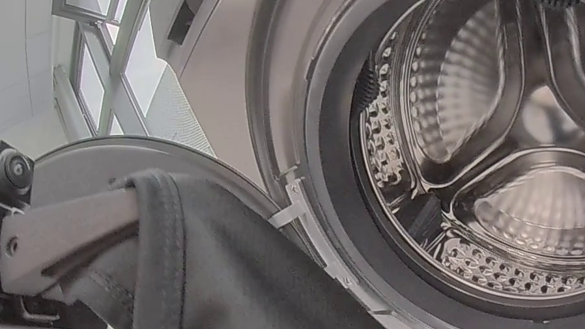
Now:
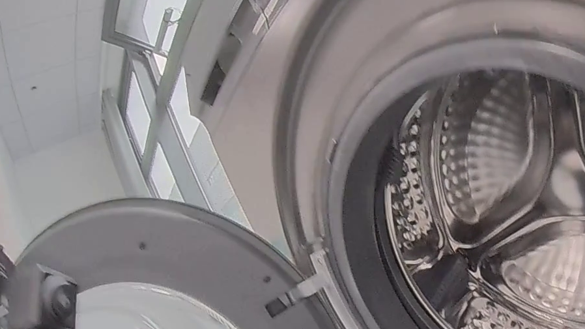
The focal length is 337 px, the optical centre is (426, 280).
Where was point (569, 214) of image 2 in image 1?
[541, 146]
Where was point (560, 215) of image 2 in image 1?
[532, 147]
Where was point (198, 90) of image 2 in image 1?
[165, 32]
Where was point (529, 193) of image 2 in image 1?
[500, 128]
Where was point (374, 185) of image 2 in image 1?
[350, 110]
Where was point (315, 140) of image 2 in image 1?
[291, 62]
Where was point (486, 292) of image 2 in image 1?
[460, 231]
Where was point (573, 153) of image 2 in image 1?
[544, 89]
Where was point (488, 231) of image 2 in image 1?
[460, 169]
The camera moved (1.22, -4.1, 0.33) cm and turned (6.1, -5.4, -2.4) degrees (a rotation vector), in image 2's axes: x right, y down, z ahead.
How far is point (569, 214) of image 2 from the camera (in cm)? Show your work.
Match in image 1: (541, 146)
Lens distortion: too large to triangulate
Estimated depth ≈ 45.4 cm
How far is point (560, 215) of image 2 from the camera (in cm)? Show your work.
Match in image 1: (532, 147)
Lens distortion: too large to triangulate
Estimated depth ≈ 46.2 cm
